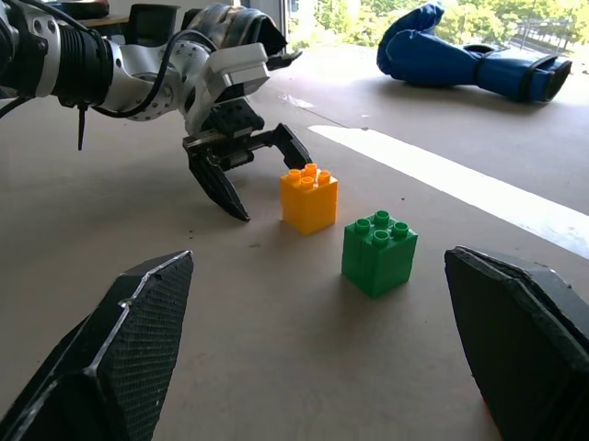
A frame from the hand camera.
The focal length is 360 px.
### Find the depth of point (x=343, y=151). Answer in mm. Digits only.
393

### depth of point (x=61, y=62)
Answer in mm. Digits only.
275

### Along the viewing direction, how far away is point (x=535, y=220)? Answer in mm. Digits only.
278

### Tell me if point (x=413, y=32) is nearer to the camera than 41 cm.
no

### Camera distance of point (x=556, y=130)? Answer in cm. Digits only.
41.4

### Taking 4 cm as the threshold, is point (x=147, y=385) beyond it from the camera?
yes

